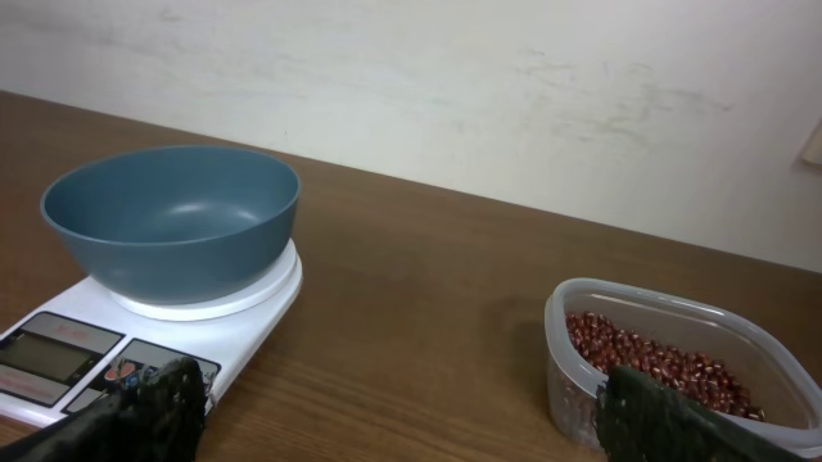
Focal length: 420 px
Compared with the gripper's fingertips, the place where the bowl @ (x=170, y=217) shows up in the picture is higher.
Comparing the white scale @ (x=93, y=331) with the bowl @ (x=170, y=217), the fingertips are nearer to the white scale.
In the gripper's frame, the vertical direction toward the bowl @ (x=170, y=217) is down.
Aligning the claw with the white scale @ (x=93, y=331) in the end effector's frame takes 0.216 m to the left and 0.109 m down.
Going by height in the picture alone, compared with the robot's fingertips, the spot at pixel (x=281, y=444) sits lower.
